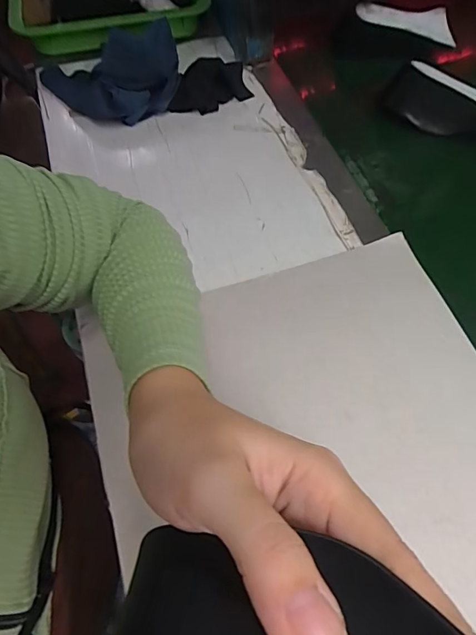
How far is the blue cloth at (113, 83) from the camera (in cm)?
51.1
